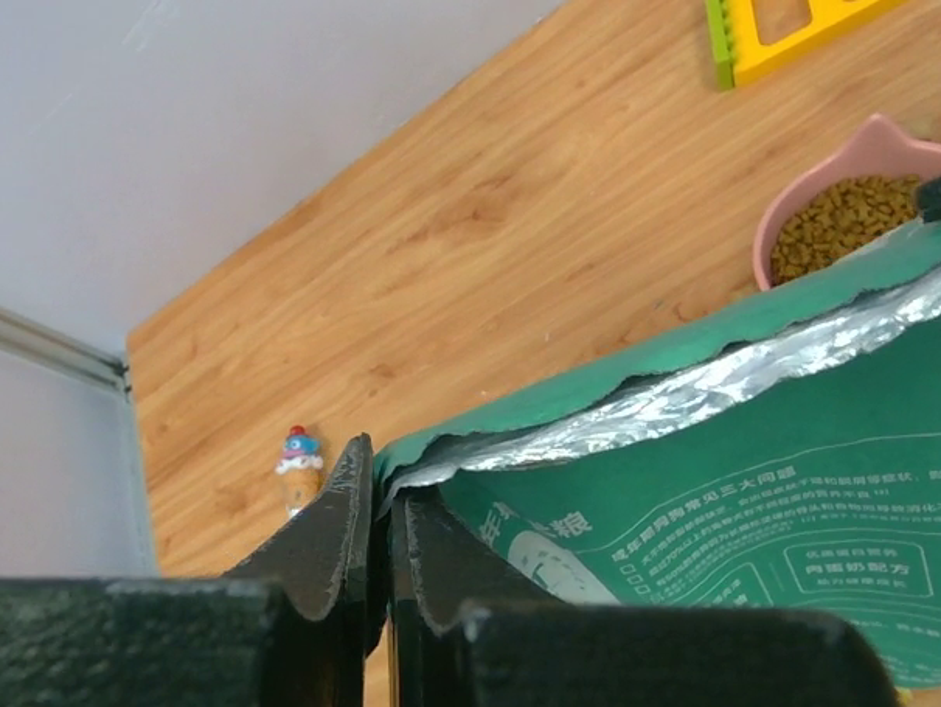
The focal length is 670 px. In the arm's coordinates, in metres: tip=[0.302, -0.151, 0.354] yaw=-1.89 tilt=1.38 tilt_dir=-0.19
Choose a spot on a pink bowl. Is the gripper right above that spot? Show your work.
Pink bowl: pixel (878, 154)
Spot straight below the gripper: (666, 616)
Gap right in the image ≈ 0.171 m
Gap up in the image ≈ 0.249 m
Image right, in the arm's axes = (cos(yaw), sin(yaw)) = (cos(-1.89), sin(-1.89)) = (-0.314, -0.949)
Image up, in the arm's axes = (-sin(yaw), cos(yaw)) = (0.949, -0.314)
Move = gap right · image right + gap up · image up = 0.171 · (-0.314, -0.949) + 0.249 · (0.949, -0.314) = (0.183, -0.240) m
Target = tip + move = (0.302, -0.151) + (0.183, -0.240) = (0.485, -0.391) m
Length of the move = √(0.183² + (-0.240)²) = 0.302 m
Lined up (within 0.02 m)? 0.302 ≥ 0.02, so no
